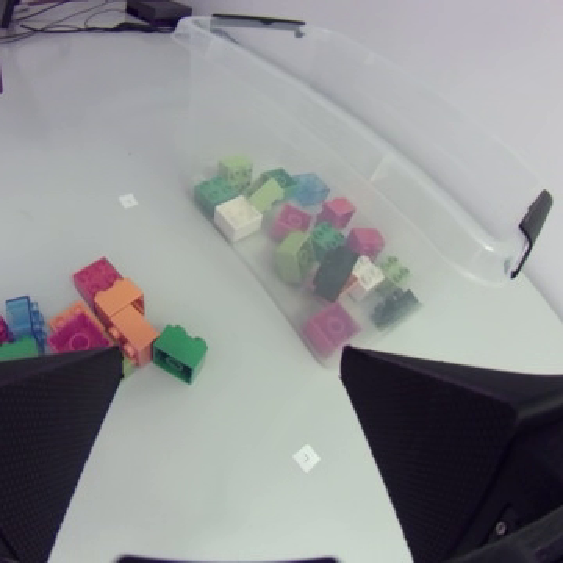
Reading the image from its right edge, does the adjacent orange brick @ [122, 296] come later than the magenta brick @ [366, 243]?
yes
With y growing downward, would a filter keeping objects whose y is smaller than the y of the green brick @ [179, 349] keep the magenta brick @ [366, 243]?
yes
Plotting raw top-origin pixel (x, y) centers on a standard y-up chart, which point sits nearer the chart's top, the green brick @ [179, 349] or the magenta brick @ [366, 243]?
the green brick
